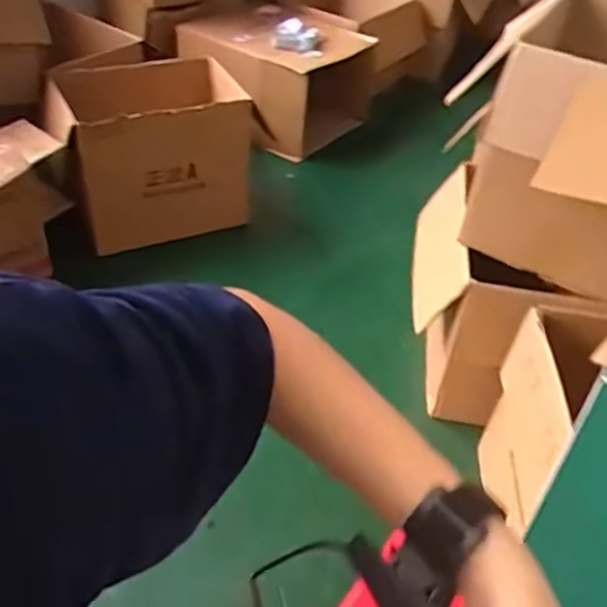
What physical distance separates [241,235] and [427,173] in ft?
1.847

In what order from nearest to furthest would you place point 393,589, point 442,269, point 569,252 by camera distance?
1. point 393,589
2. point 569,252
3. point 442,269

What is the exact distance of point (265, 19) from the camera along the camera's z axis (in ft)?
7.119

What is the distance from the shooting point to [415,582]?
1.122ft

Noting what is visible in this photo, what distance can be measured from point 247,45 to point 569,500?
1871 mm

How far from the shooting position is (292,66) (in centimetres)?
215.2

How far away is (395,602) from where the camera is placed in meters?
0.349

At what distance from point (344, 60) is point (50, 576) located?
7.084ft

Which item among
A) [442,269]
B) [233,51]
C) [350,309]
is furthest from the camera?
[233,51]

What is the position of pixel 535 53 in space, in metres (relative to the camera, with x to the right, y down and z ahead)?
(0.360, -0.388, 0.994)

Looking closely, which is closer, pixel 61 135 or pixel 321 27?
pixel 61 135

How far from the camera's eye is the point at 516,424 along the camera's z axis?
113.5 centimetres

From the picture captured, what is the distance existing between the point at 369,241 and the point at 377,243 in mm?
24

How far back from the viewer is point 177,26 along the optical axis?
7.063 ft

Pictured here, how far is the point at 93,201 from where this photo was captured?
1700 millimetres

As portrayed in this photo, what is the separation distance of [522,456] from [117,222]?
47.87 inches

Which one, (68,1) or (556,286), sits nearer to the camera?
(556,286)

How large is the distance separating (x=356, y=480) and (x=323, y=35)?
81.00 inches

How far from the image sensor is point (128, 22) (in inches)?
88.25

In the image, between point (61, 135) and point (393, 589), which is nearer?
point (393, 589)

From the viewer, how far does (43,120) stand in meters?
1.579

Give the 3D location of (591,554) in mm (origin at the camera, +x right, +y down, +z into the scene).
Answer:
(286, 249, 637)

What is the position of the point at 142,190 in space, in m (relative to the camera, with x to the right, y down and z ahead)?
(-0.439, -0.309, 1.746)
